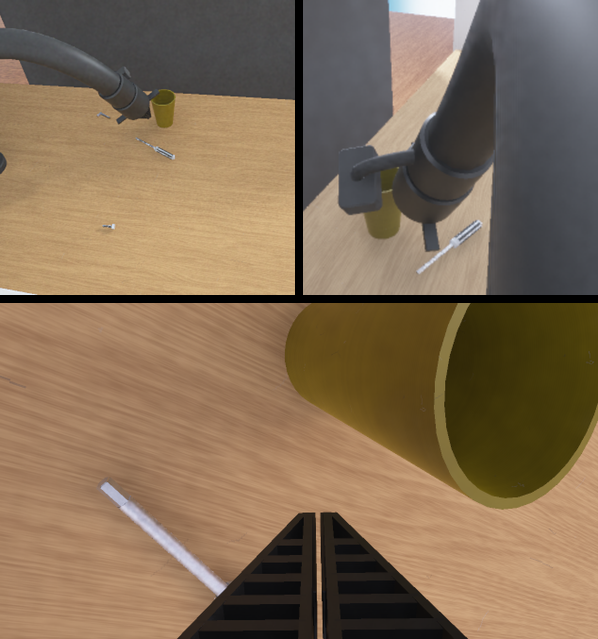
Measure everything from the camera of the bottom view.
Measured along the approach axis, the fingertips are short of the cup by 0.056 m.
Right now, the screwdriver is 0.074 m from the gripper tips.
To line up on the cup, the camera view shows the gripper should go up.
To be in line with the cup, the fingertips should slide 0.061 m right.
